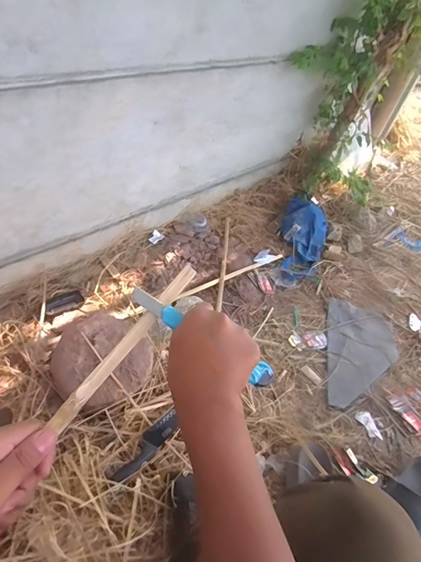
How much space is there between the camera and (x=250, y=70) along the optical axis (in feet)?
3.684

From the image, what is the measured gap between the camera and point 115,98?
871 mm

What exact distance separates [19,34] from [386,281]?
4.044 feet

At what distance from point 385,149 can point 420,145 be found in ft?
1.008

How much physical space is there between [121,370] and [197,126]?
730 mm

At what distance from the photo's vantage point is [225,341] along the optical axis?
371 mm

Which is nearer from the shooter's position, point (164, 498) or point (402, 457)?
point (164, 498)

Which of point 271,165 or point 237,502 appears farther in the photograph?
point 271,165

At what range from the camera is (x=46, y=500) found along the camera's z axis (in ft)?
2.283

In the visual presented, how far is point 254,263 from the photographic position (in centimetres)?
128.0

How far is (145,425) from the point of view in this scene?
0.807 m

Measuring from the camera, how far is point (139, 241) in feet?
4.029

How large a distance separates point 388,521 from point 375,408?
0.661 meters

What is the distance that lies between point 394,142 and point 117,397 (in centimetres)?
204.1

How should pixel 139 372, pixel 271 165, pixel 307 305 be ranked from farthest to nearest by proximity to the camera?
pixel 271 165
pixel 307 305
pixel 139 372

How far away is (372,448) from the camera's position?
2.846ft

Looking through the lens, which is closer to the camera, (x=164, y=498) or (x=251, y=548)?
(x=251, y=548)

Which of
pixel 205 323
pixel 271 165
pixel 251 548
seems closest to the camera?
pixel 251 548

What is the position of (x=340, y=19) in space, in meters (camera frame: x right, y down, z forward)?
(0.426, -0.857, 1.239)

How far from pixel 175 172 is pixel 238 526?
1041mm

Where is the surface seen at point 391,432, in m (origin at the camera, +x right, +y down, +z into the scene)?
(0.434, 0.362, 0.906)

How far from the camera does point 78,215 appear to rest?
1009mm

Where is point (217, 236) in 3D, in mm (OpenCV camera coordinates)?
(25, -159, 1339)
